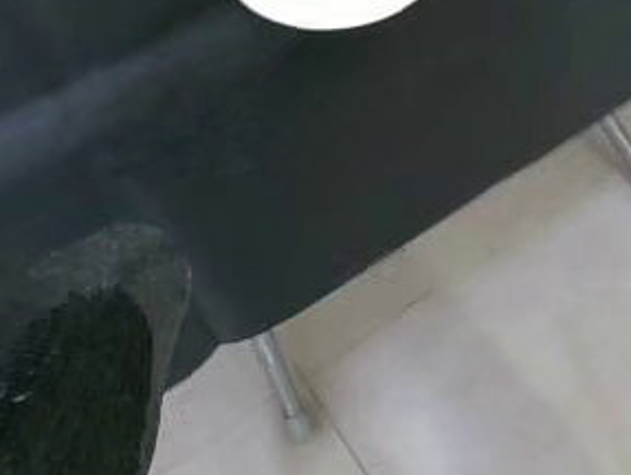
Looking through the camera, point x=432, y=456 is about 0.904m away.
As for point x=117, y=304 and point x=269, y=106, the farther away is point x=269, y=106.
Measured point to point, point x=603, y=236 and point x=157, y=42 are 0.875m apart.
As the crow flies, point x=458, y=322 to point x=117, y=304 is 0.909m.
Going straight from point x=432, y=456 to point x=269, y=106 covers 0.739m.
